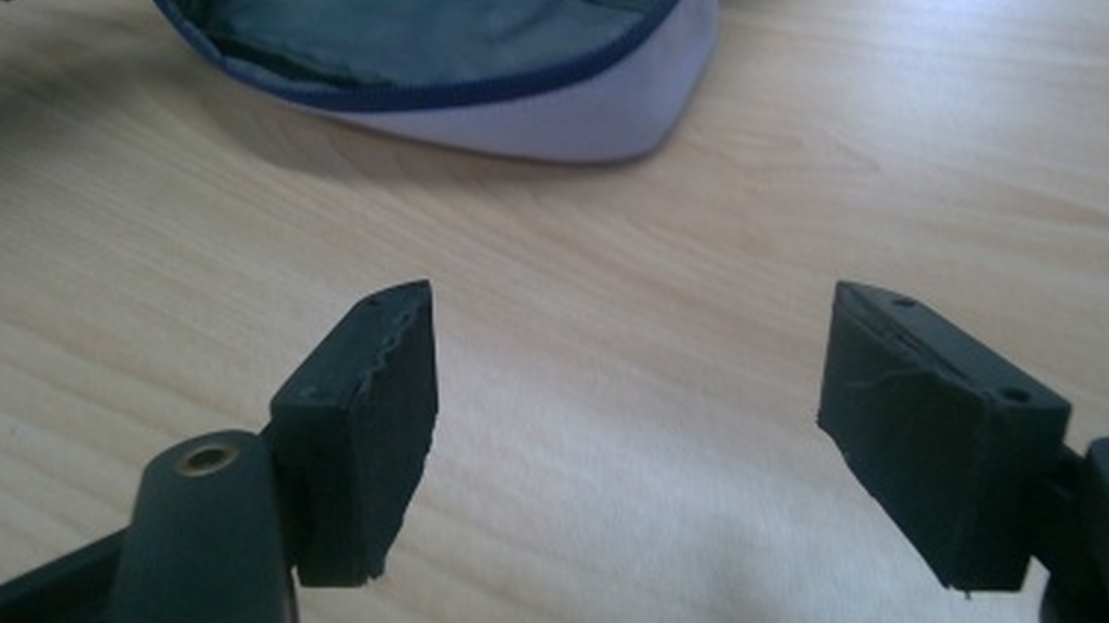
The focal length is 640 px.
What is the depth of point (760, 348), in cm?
17.4
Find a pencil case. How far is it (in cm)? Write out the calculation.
Location: (492, 45)
Opposite edges: (195, 48), (710, 48)
Apparent span = 710 − 195 = 515 px
Real span ≈ 18.1 cm
Distance from the camera = focal length × real span / apparent span = 640 × 18.1 / 515 = 22.5 cm
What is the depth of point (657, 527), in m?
0.15
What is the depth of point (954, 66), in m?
0.23
